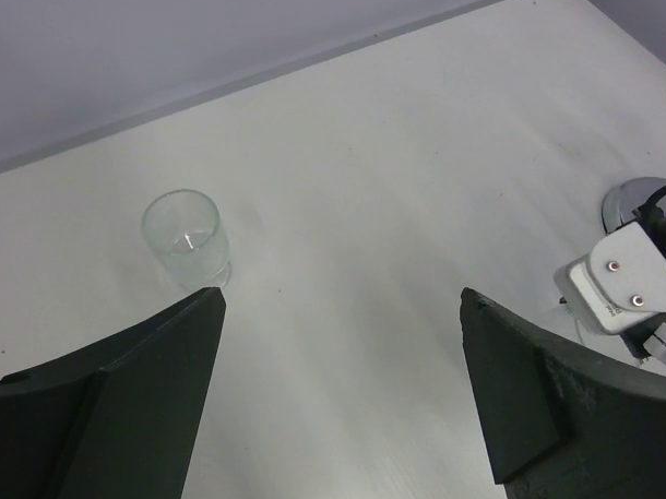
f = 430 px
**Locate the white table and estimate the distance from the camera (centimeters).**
(395, 149), 57 centimetres

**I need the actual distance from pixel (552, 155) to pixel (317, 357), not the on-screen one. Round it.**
~42 centimetres

